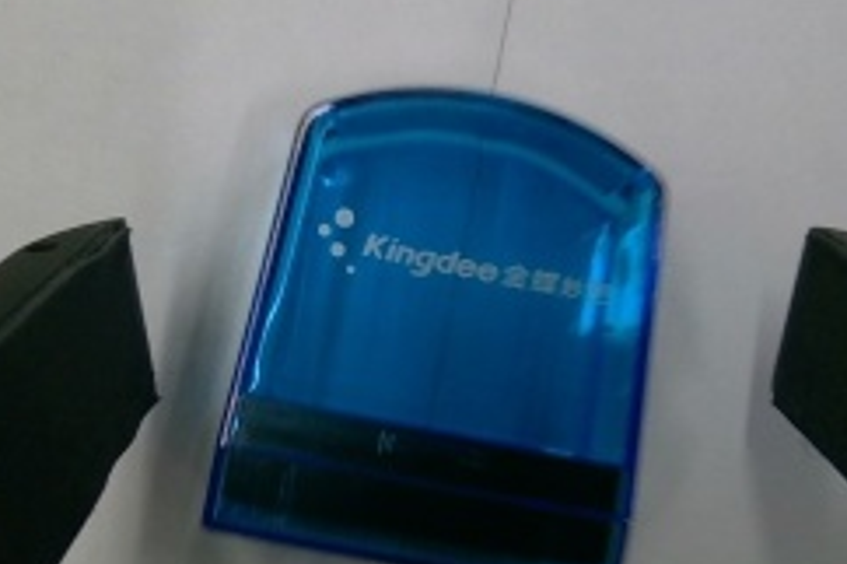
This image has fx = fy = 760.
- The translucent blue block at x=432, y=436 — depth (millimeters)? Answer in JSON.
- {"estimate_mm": 92}
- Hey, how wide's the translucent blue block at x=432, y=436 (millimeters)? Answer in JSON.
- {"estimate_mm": 49}
